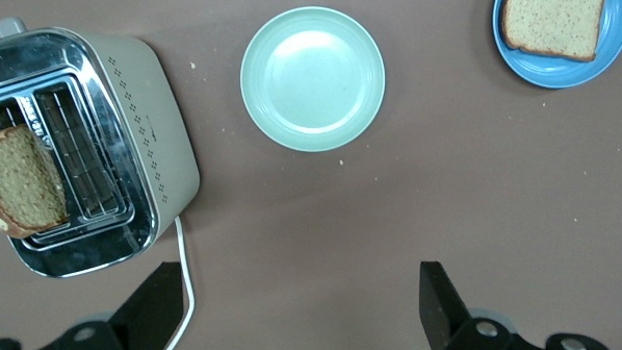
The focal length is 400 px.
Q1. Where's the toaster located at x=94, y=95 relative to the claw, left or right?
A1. Left

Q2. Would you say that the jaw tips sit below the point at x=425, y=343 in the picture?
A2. No

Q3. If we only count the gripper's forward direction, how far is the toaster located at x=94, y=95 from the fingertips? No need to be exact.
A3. 23 cm

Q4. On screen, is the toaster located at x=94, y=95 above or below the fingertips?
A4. Above

